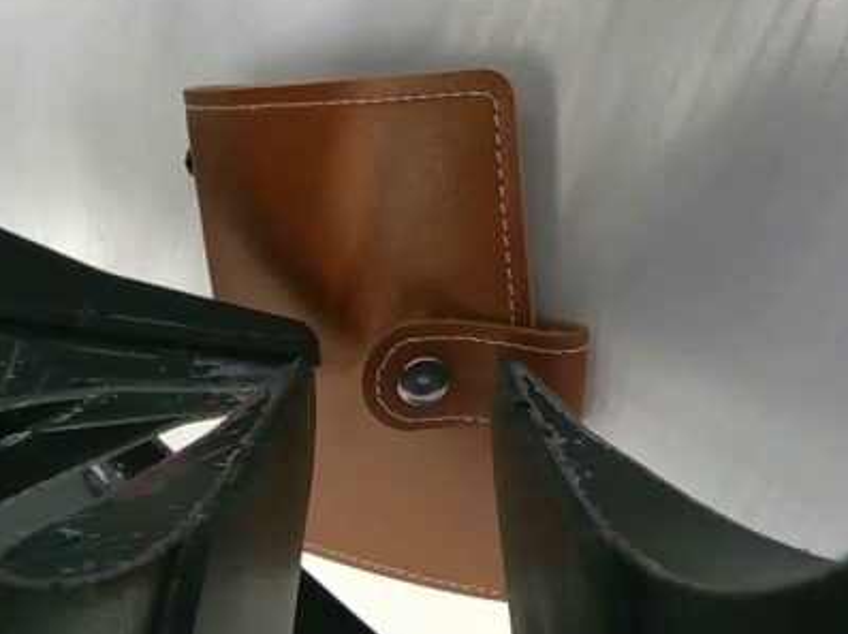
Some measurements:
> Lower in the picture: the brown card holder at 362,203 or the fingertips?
the fingertips
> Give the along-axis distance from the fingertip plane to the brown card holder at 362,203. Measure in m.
0.025 m
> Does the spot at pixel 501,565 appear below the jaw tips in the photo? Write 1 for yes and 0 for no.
1
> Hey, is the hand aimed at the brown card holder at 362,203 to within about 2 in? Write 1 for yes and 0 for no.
1
